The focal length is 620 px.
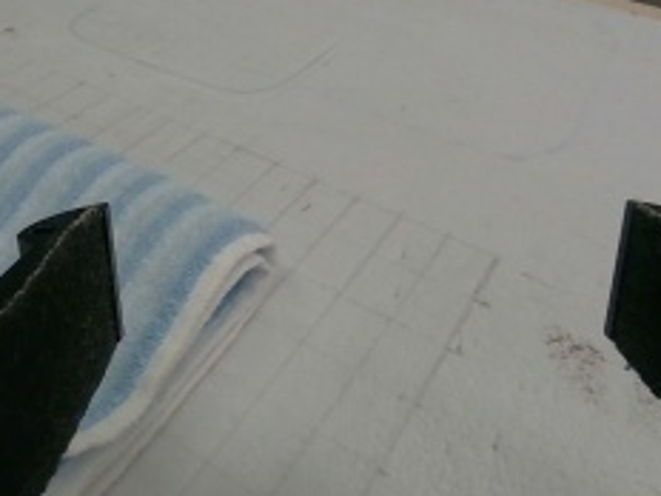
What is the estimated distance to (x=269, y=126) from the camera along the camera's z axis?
0.280 metres

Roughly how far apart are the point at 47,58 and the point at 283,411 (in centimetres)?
24.1

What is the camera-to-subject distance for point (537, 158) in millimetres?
276

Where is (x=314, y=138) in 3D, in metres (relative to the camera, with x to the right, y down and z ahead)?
(-0.007, -0.049, 0.276)

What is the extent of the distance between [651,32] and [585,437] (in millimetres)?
292

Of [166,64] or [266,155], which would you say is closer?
[266,155]

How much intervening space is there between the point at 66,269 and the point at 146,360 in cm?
9.2

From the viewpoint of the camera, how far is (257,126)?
0.917 ft

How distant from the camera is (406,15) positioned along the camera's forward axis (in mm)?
375

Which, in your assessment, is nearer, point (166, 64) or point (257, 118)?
point (257, 118)

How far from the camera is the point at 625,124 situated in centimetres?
30.0

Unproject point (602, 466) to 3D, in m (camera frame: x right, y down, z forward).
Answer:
(0.074, 0.059, 0.175)

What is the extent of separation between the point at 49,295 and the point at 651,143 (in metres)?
0.282

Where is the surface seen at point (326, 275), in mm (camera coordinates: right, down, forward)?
(-2, 9, 218)

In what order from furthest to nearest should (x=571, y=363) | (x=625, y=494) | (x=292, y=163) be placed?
(x=292, y=163) > (x=571, y=363) > (x=625, y=494)

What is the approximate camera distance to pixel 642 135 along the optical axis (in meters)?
0.293

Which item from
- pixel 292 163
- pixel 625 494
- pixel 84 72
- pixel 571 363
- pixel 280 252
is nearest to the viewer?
pixel 625 494

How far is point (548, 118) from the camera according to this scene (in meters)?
0.299

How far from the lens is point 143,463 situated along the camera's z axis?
6.53 inches

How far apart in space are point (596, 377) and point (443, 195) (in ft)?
0.300

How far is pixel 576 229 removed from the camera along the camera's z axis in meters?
0.243

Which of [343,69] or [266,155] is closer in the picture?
[266,155]

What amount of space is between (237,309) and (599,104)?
21.7 centimetres
